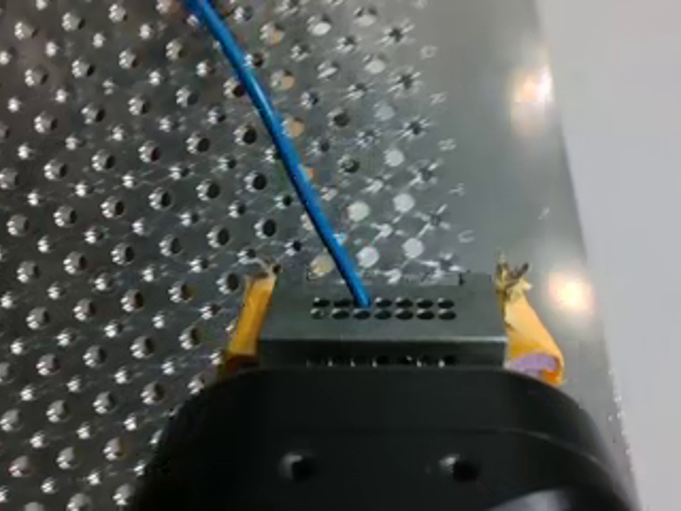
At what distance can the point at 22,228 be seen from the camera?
0.286 metres

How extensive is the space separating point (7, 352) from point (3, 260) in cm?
3.9

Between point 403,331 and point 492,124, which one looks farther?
point 492,124

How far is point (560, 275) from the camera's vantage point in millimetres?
281

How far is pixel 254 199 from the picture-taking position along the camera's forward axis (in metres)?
0.282

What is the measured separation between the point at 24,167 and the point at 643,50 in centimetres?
27.7

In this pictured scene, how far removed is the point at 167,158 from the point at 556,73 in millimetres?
176

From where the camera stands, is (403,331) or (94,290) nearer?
(403,331)

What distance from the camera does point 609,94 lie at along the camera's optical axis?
11.26 inches

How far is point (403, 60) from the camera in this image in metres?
0.283

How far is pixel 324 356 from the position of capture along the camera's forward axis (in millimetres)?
106

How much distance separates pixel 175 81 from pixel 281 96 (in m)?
0.045

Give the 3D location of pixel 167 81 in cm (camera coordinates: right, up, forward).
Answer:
(-7.4, 7.4, 28.3)

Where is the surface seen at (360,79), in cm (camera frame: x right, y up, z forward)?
(0.9, 7.7, 28.2)

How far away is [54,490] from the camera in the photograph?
0.282 m

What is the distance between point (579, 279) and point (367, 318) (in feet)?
0.652

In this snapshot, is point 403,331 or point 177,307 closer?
point 403,331

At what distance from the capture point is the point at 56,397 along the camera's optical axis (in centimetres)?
28.2

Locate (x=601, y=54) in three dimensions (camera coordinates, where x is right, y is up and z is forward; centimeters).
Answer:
(11.8, 9.1, 28.7)

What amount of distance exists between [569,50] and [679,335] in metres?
0.139

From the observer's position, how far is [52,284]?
0.930 feet
